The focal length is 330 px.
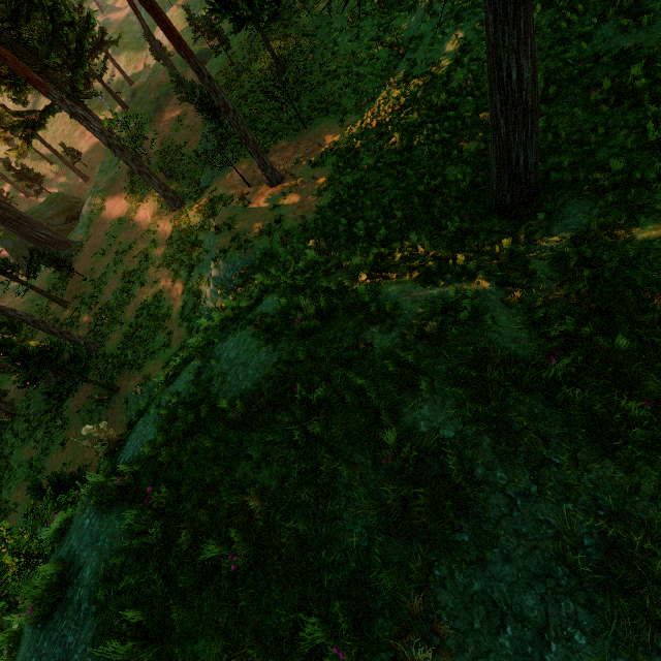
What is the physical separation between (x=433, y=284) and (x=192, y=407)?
15.3 ft

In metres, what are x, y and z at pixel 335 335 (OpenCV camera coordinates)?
(0.07, 0.07, 5.27)

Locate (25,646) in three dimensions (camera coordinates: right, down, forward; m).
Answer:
(-4.02, 4.16, 4.36)

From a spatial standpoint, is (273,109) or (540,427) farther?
(273,109)

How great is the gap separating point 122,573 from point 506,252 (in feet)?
25.7

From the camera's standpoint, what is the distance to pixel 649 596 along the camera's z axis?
7.47 ft

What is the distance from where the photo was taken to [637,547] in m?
2.44

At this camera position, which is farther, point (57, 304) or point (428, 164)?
point (57, 304)

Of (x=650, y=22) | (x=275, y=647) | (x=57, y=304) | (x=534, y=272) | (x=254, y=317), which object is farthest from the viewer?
(x=57, y=304)

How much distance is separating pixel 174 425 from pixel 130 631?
256 centimetres

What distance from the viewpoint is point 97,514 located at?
5.00 metres

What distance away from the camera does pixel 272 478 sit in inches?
154

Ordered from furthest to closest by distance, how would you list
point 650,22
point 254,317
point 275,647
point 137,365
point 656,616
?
1. point 137,365
2. point 650,22
3. point 254,317
4. point 275,647
5. point 656,616

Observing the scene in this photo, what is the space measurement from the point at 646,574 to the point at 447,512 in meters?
1.32

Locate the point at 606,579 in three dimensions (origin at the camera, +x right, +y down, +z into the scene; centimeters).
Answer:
(200, 181, 239)

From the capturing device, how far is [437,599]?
269cm

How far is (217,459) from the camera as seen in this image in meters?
4.44

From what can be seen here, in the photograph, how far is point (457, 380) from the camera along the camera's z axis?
3.93 m

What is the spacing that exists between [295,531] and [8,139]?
69227mm

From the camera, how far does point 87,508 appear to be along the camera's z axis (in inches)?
206

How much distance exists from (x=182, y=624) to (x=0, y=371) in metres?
17.6

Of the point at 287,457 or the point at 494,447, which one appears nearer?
the point at 494,447

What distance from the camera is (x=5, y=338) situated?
46.9 feet
